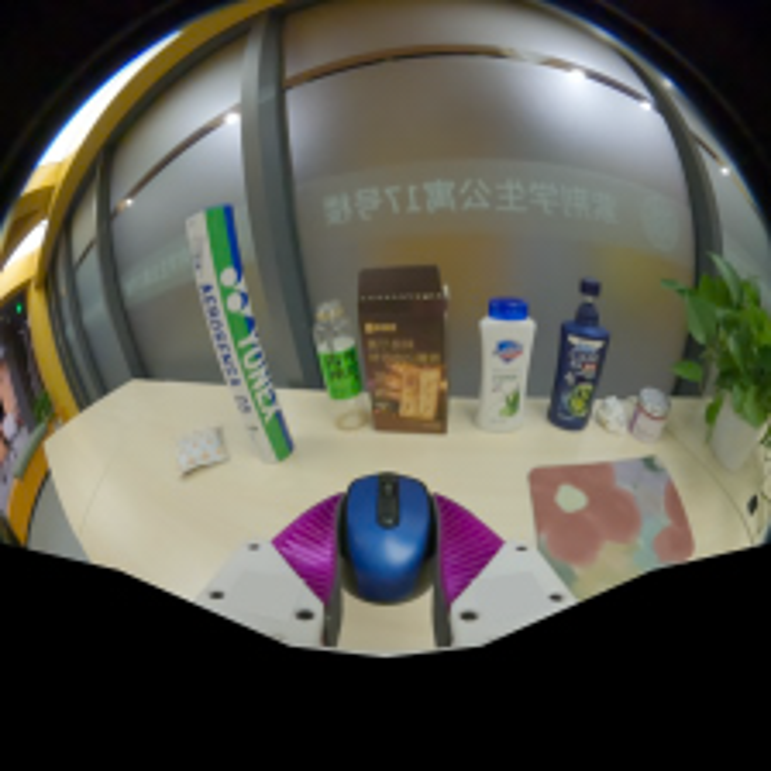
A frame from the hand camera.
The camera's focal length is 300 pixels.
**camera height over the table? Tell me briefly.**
The camera is 30.9 cm above the table.

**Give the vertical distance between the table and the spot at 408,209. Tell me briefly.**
Relative to the table, the height of the spot at 408,209 is 34.4 cm.

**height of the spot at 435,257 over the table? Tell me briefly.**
The spot at 435,257 is 24.4 cm above the table.

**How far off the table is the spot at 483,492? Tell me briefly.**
Measured up from the table, the spot at 483,492 is at 0.0 cm.

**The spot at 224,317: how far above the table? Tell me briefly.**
The spot at 224,317 is 24.2 cm above the table.

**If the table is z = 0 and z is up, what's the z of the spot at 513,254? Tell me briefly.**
The spot at 513,254 is 25.0 cm above the table.

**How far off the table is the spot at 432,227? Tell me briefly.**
Measured up from the table, the spot at 432,227 is at 30.4 cm.

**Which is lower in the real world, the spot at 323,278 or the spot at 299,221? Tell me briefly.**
Of the spot at 323,278 and the spot at 299,221, the spot at 323,278 is lower.

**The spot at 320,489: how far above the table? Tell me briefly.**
Measured up from the table, the spot at 320,489 is at 0.0 cm.

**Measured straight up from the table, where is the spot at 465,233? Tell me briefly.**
The spot at 465,233 is 29.0 cm above the table.

